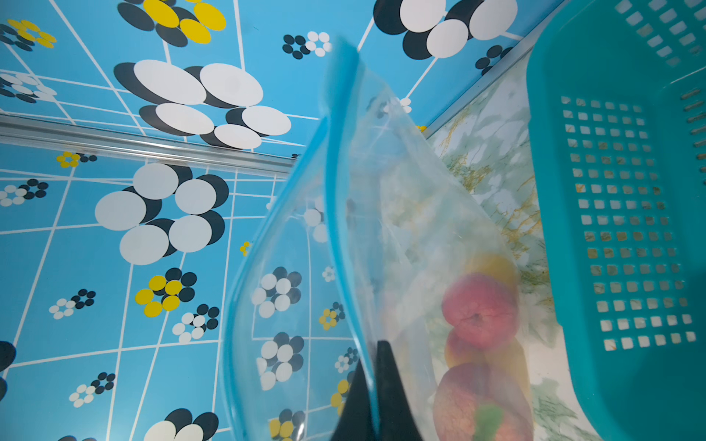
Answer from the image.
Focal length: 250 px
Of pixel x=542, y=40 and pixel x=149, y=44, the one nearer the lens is pixel x=542, y=40.
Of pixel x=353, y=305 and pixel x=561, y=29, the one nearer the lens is pixel x=353, y=305.
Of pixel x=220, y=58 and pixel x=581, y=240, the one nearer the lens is pixel x=581, y=240.
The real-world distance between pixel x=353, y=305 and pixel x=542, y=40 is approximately 22.7 centimetres.
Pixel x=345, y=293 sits 7.5 centimetres from the camera.
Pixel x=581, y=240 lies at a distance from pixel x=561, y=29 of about 13.8 centimetres.
